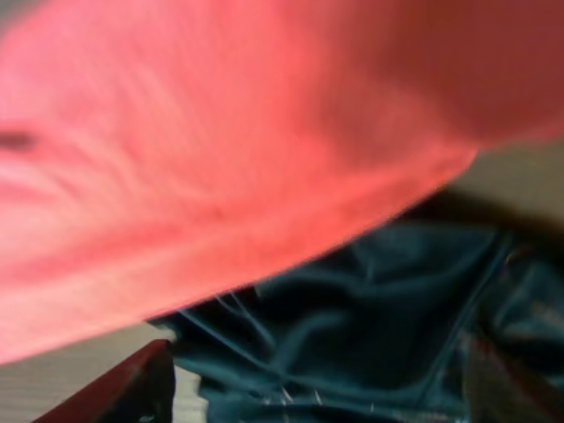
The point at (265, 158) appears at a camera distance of 7.4 in.
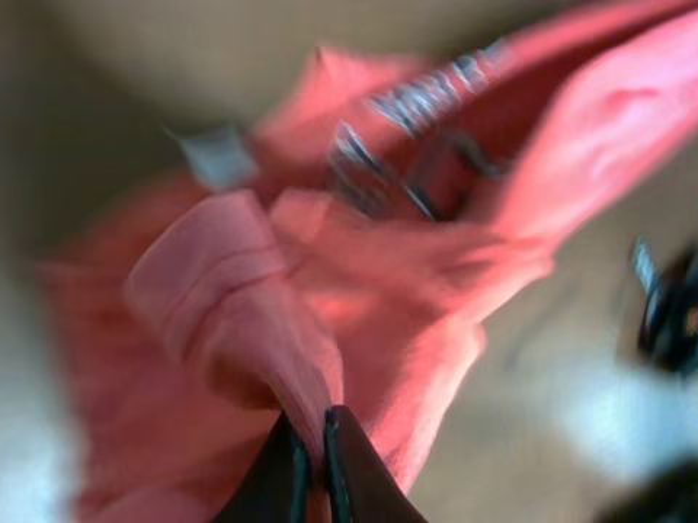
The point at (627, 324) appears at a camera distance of 17.7 in.
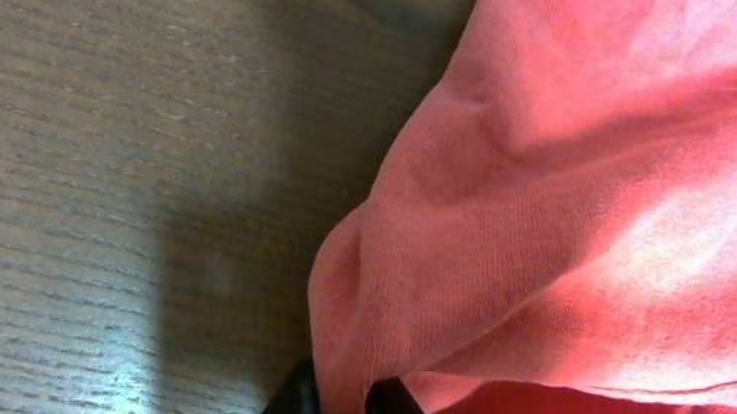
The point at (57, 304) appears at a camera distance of 4.3 in.
